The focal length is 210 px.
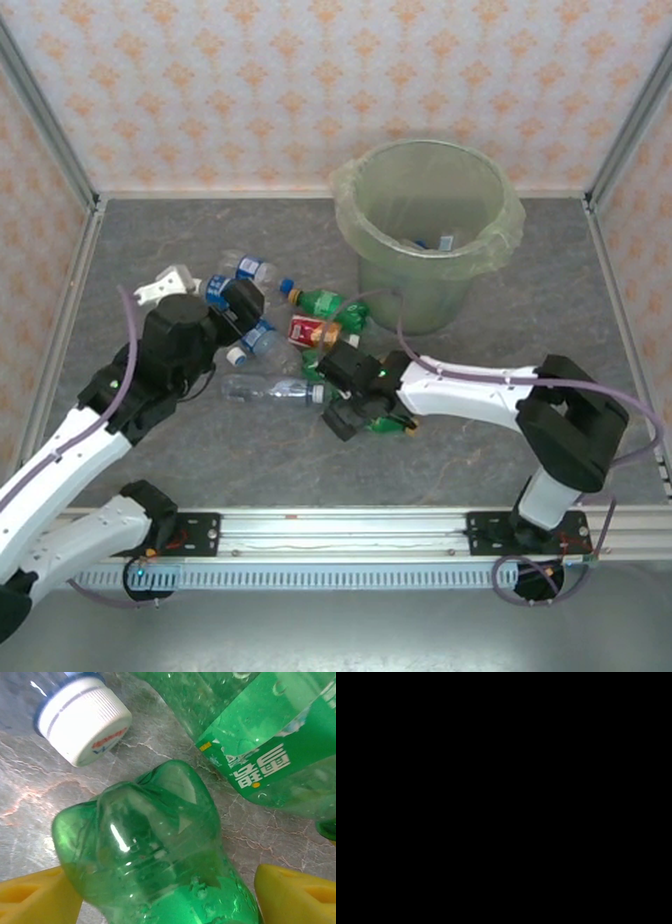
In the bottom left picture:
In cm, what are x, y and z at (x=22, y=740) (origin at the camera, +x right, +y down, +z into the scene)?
(-7.7, -2.9, 10.6)

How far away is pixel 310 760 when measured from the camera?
0.209 ft

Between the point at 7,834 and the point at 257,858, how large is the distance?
0.14 meters

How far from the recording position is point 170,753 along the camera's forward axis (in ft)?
0.37

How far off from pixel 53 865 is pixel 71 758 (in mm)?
73

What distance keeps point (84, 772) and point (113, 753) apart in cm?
1.9

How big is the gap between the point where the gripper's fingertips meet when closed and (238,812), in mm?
54

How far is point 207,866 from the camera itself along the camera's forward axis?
7.2 centimetres

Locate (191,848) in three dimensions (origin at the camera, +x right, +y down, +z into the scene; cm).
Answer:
(0.8, 1.9, 7.3)

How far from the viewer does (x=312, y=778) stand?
66 mm

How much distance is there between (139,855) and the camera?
66 mm

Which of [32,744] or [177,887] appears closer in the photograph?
[177,887]

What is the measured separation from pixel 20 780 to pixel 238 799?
12.0cm

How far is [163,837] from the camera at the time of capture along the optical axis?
0.228ft

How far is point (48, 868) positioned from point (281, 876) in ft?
0.39

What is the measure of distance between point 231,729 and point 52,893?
0.08m

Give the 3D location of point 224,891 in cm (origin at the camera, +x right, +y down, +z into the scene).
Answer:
(1.9, 3.3, 7.0)

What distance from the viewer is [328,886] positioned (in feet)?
0.23

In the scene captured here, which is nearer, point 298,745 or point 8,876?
point 298,745

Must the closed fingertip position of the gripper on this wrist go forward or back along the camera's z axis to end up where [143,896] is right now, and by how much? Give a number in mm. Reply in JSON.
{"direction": "back", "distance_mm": 27}

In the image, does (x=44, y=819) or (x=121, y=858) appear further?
(x=44, y=819)

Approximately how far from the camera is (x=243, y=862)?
0.12m

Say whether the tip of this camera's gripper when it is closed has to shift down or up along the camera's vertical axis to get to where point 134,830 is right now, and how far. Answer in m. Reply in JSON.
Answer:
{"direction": "up", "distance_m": 0.024}

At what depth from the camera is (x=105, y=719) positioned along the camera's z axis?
7.2 cm

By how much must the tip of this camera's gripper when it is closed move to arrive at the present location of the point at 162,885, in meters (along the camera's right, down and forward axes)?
(-0.003, -0.006, -0.026)
